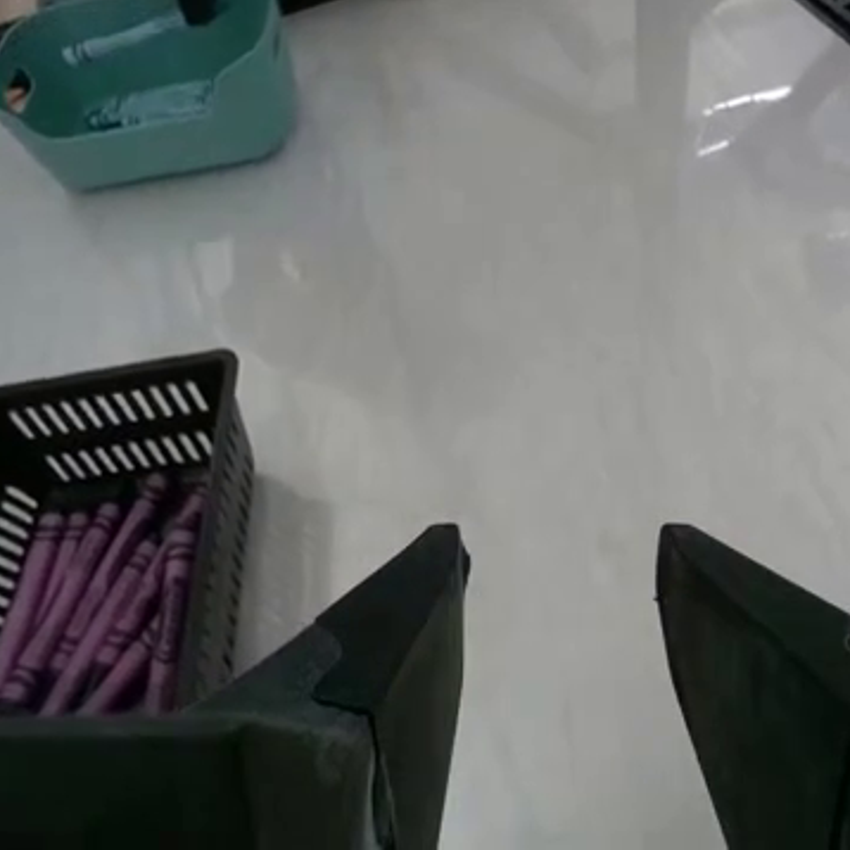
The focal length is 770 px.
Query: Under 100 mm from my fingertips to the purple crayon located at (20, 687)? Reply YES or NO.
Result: NO
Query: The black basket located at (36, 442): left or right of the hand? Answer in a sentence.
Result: In this image, the black basket located at (36, 442) sits on the gripper's left.
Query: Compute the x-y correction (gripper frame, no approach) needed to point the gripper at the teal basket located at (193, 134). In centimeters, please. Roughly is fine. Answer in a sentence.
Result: The alignment correction needed for the teal basket located at (193, 134) in gripper coordinates is 17 cm left and 6 cm up.
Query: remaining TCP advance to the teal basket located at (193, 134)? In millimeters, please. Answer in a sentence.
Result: The forward offset of the teal basket located at (193, 134) from the gripper's fingertips along the tool axis is 349 mm.
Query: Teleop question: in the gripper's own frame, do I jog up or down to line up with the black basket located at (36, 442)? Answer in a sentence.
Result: For pointing at the black basket located at (36, 442), the required vertical shift in the tool frame is down.
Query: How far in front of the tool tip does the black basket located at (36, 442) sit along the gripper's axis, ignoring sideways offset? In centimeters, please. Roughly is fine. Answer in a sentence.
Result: Depth-wise, along the approach, the black basket located at (36, 442) lies in front of the fingers by 18 cm.
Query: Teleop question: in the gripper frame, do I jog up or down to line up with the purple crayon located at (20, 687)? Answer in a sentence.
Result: To aim directly at the purple crayon located at (20, 687), the end effector must shift, in its own frame, down.
